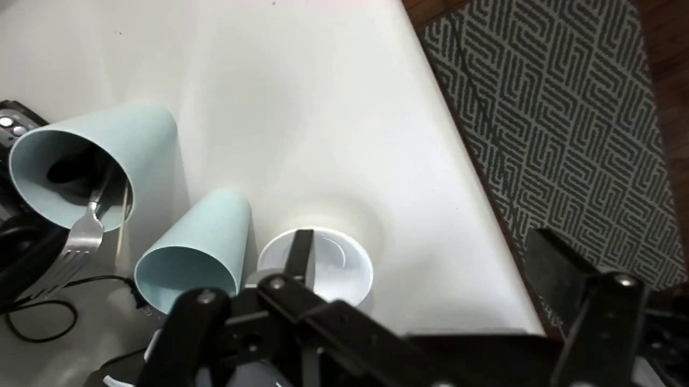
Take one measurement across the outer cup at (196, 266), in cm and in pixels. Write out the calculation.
Real size ≈ 12.9 cm
Opposite edges: (154, 307), (250, 215)
Size in pixels = √((250 - 154)² + (307 - 215)²) = 133 px
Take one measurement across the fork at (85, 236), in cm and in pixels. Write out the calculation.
Real size ≈ 2.6 cm
Opposite edges: (71, 228), (99, 245)
Size in pixels = √((99 - 71)² + (245 - 228)²) = 33 px
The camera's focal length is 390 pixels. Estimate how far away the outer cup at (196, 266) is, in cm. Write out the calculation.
Depth = focal length × real size / size in pixels = 390 × 12.9 / 133 = 37.8 cm
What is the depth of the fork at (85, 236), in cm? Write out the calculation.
Depth = focal length × real size / size in pixels = 390 × 2.6 / 33 = 30.7 cm
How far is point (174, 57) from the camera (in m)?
0.373
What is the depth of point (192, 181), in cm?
43.8
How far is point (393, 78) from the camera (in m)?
0.380
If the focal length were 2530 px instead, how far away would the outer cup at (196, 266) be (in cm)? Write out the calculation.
Depth = focal length × real size / size in pixels = 2530 × 12.9 / 133 = 245.4 cm
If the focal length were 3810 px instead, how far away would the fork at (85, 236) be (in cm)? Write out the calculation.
Depth = focal length × real size / size in pixels = 3810 × 2.6 / 33 = 300.2 cm
